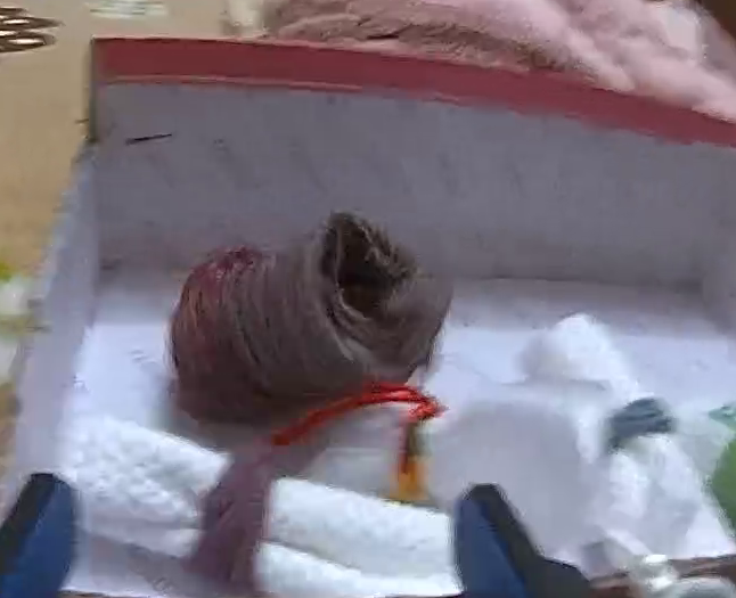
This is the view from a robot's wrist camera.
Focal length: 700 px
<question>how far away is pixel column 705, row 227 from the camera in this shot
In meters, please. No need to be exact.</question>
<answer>0.30 m</answer>
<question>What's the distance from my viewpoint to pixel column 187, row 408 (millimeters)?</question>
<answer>198 mm</answer>
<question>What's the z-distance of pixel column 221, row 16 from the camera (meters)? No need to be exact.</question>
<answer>0.70 m</answer>
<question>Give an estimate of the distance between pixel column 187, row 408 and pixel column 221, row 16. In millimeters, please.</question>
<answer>616 mm</answer>
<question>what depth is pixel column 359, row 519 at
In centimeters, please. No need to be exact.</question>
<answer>14 cm</answer>
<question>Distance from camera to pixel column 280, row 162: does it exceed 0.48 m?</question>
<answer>no</answer>
